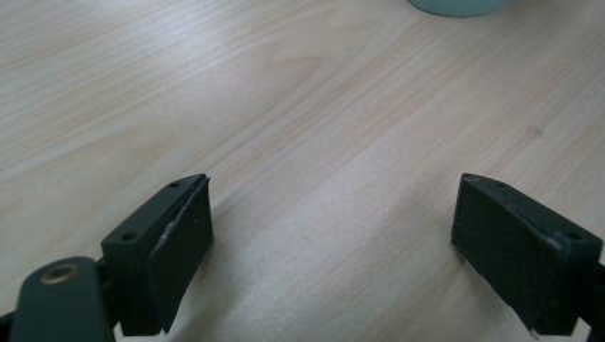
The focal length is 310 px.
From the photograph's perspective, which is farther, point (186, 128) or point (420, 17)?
point (420, 17)

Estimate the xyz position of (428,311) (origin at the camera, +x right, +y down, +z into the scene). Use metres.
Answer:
(0.039, 0.043, 0.094)

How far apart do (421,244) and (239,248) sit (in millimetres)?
61

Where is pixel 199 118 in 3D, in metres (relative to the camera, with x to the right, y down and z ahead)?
(-0.042, -0.021, 0.128)

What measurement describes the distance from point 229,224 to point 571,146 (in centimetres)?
13.7

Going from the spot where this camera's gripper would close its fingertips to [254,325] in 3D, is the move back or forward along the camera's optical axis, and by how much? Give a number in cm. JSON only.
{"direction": "back", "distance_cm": 2.1}

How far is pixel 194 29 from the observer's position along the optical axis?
0.154 m

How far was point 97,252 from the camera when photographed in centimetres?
10.1

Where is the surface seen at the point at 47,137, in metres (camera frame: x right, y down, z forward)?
(-0.102, -0.013, 0.123)

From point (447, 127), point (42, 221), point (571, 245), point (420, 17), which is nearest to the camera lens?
point (571, 245)

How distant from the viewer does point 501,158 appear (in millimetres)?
120

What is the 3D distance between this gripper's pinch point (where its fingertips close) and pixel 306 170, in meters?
0.012

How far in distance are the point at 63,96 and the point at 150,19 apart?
0.058 meters

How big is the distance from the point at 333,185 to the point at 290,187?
1.6cm

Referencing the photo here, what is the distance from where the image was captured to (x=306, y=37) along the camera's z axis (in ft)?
0.499

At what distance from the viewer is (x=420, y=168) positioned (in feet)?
0.386

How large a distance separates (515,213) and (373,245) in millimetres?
46

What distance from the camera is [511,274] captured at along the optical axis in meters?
0.069

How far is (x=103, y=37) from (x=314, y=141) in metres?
0.120

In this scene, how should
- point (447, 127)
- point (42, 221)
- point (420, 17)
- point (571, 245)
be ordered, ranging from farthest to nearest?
point (420, 17), point (447, 127), point (42, 221), point (571, 245)

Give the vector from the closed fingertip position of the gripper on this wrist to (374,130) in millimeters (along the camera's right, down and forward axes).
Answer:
(19, -23, 13)

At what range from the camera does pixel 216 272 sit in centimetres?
9.9

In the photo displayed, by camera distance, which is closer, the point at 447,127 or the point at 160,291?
the point at 160,291

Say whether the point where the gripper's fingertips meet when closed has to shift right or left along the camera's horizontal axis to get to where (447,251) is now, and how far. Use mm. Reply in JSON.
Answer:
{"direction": "right", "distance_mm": 38}

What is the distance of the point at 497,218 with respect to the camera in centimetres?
7.2

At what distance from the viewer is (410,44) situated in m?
0.150

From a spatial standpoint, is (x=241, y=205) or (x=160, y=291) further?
(x=241, y=205)
